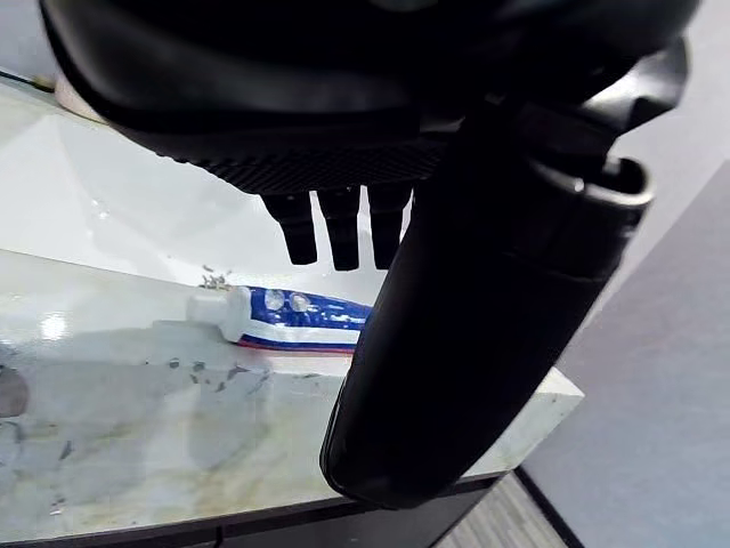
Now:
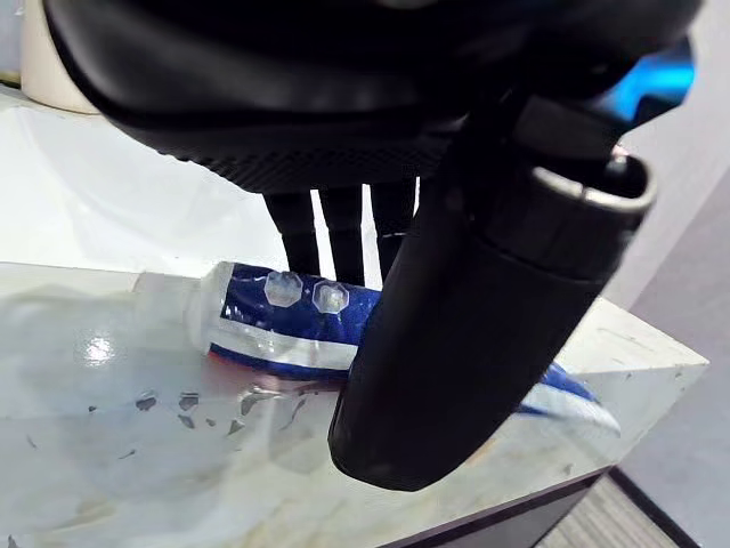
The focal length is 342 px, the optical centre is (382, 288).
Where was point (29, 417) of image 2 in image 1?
[102, 346]
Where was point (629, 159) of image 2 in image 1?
on the gripper
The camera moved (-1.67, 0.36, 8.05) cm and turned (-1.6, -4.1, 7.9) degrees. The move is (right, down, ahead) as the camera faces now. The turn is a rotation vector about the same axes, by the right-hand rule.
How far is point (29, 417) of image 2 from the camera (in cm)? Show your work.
In image 1: (102, 346)
Lens distortion: small
With the camera's turn undone = (102, 346) rotated by (1.6, 4.1, -7.9) degrees = (151, 368)
Parallax in x = 151 - 29 = 122 px
Pixels from centre = 151 - 382 = -231 px
Depth = (focal length · move right - pixels from centre · move ahead) / parallax = (342 · (-1.67) - (-231) · 8.05) / 122 = (-571.14 - (-1859.55)) / 122 = 1288.41 / 122 = 10.6 cm
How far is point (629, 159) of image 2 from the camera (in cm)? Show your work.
In image 1: it moves with the camera, so can't triangulate
Depth by eye ≈ 4.5 cm
